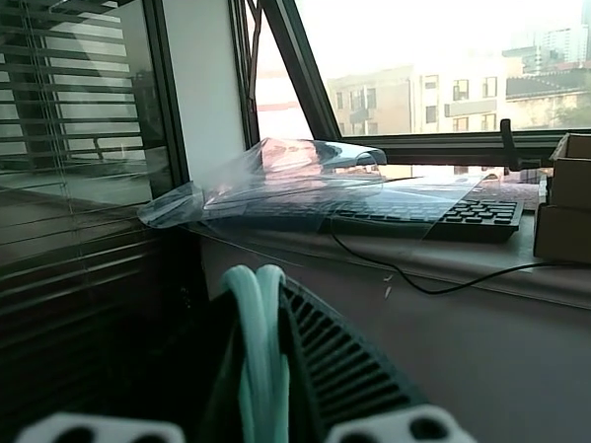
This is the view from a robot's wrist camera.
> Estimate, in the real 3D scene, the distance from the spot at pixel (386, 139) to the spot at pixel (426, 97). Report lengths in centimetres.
roughly 10.0 centimetres
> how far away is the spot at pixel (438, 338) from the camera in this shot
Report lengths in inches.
It's about 21.0 inches away.
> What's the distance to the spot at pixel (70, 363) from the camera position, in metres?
Roughly 0.642 metres from the viewpoint.
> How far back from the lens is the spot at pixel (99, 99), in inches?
I'd say 24.6 inches.
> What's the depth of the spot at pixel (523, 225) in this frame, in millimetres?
Somewhere near 494 millimetres.
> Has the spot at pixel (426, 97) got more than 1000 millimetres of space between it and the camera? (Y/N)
N.
